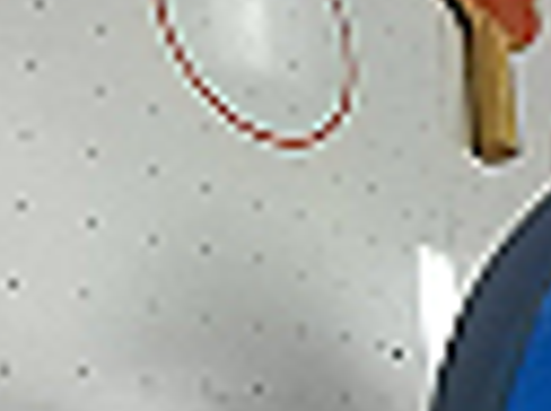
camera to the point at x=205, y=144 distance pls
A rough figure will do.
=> 33cm
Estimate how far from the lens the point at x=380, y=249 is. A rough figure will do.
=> 39cm
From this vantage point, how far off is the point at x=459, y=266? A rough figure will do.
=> 43cm
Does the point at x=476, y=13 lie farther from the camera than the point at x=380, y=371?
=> Yes
